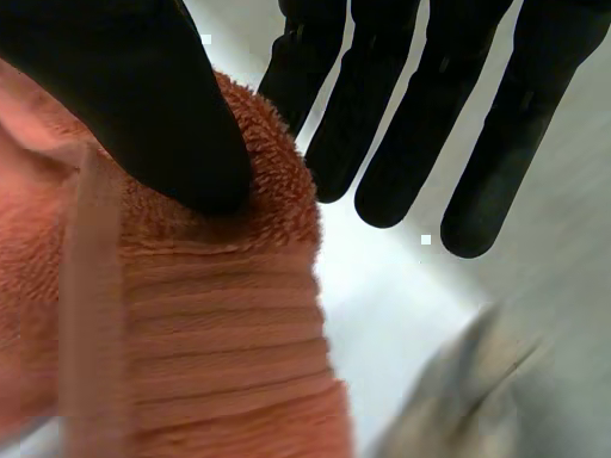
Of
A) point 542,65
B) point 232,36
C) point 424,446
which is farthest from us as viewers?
point 232,36

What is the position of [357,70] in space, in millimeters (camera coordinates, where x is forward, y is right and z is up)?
(130, 14, 43)

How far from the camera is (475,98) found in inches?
22.56

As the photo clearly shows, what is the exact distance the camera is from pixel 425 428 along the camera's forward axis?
296 millimetres

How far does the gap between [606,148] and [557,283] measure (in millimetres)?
173

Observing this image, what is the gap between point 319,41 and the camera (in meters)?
0.13

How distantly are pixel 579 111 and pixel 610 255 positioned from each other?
17.5cm

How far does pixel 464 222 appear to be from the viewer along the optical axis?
11.5 centimetres

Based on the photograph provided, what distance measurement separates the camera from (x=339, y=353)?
1.319 feet

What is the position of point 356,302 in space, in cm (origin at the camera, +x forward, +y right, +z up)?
(47.5, 5.2, -7.5)

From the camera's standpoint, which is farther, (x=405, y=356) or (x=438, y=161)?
(x=438, y=161)

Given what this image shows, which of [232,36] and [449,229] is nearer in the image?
[449,229]

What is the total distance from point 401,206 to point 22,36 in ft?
0.32

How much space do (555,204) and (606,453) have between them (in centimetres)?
34.4

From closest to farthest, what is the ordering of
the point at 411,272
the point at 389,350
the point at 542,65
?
the point at 542,65, the point at 389,350, the point at 411,272

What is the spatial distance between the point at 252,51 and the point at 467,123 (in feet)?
1.07

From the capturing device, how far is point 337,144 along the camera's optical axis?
0.13 m

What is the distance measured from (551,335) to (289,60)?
0.60 metres

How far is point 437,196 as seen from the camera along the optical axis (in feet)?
2.05

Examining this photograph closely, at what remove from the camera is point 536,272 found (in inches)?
23.22

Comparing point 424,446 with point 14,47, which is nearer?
point 14,47

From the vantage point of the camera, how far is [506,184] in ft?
0.38

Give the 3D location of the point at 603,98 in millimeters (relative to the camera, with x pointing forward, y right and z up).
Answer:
(510, 330, 145)
